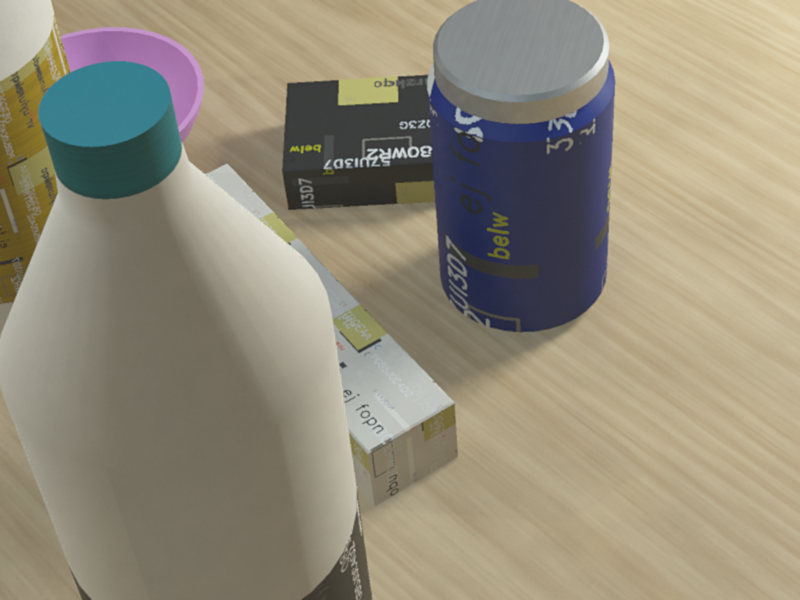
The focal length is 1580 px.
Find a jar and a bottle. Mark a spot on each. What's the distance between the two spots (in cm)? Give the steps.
Jar: at (522, 160), depth ≈ 63.4 cm
Bottle: at (175, 371), depth ≈ 37.7 cm
Gap across the image ≈ 12.6 cm
Depth gap = 63.4 - 37.7 = 25.7 cm
Total distance = √(gap across the image² + depth gap²) = √(12.6² + 25.7²) = 28.6 cm
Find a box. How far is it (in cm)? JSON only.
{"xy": [357, 143], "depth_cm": 77.2}
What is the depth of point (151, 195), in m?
0.361
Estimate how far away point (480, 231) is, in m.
0.671
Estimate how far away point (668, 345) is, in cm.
70.7
